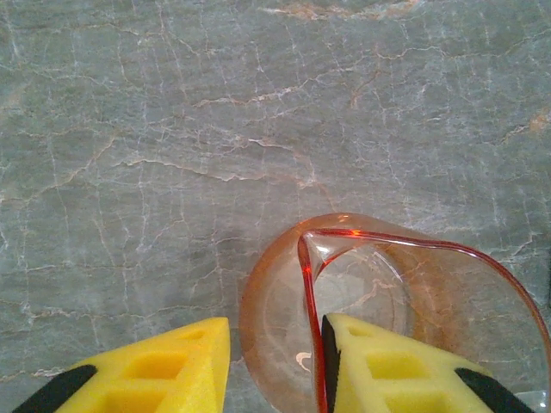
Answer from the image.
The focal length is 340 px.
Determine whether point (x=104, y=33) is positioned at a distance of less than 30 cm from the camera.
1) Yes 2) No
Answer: 1)
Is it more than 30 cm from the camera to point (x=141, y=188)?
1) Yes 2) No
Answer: 2)
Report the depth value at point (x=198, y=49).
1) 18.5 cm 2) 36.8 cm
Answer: 1)
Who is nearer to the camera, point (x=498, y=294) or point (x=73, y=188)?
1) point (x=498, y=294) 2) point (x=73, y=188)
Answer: 2)
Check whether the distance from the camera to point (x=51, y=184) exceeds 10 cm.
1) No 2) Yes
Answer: 2)
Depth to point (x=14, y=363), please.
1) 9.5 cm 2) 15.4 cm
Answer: 2)
